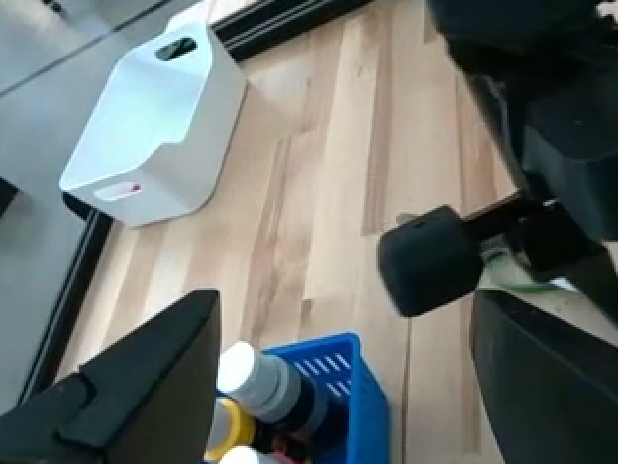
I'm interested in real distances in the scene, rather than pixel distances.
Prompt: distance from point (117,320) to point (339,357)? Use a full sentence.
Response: The Euclidean distance from point (117,320) to point (339,357) measures 29.7 centimetres.

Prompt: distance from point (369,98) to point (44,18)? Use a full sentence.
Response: The Euclidean distance from point (369,98) to point (44,18) measures 480.6 centimetres.

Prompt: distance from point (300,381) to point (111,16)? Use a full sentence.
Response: The Euclidean distance from point (300,381) to point (111,16) measures 396.0 centimetres.

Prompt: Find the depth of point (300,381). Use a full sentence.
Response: In this image, the depth of point (300,381) is roughly 34.6 centimetres.

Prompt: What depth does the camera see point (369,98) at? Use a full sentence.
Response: Point (369,98) lies at roughly 55.0 centimetres from the camera.

